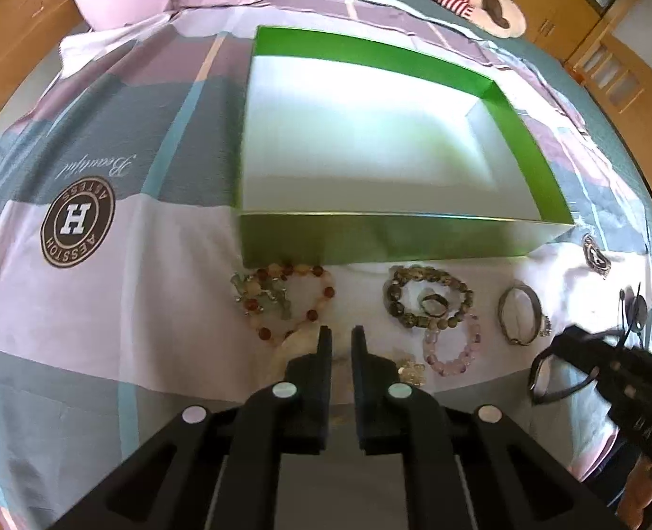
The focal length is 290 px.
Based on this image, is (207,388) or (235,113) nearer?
(207,388)

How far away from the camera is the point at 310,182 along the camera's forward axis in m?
0.226

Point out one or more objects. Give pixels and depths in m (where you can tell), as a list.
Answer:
- cream bangle (298, 346)
- bedspread (149, 244): 0.179 m
- small ring (433, 304)
- green box (387, 239): 0.172 m

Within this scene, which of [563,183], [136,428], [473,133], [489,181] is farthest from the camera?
[563,183]

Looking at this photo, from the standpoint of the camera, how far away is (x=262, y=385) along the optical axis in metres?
0.165

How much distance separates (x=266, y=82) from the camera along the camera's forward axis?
0.252 metres

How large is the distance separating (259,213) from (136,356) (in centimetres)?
12.6

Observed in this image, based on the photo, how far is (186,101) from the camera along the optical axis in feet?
0.759

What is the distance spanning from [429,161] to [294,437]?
27.4 cm

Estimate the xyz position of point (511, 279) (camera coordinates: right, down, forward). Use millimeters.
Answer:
(177, 15, 238)

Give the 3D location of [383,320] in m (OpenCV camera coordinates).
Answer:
(0.040, 0.039, 0.199)

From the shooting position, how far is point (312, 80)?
258 mm

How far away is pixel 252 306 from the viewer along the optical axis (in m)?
0.168

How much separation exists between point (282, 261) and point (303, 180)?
0.250 feet

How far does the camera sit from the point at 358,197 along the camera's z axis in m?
0.231

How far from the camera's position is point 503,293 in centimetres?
23.1

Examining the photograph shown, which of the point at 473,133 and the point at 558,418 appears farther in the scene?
the point at 473,133

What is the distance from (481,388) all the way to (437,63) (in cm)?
32.2
